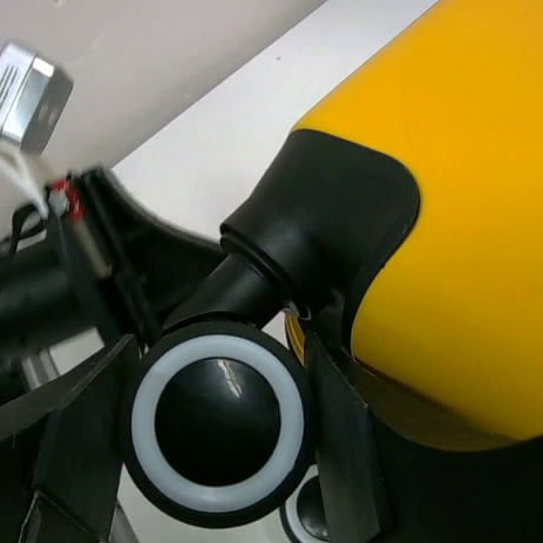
**Not the length, the width: how wide is the black caster wheel located at (x=216, y=425) (cm)? A rough figure will do. Reply in plain English.**
roughly 5 cm

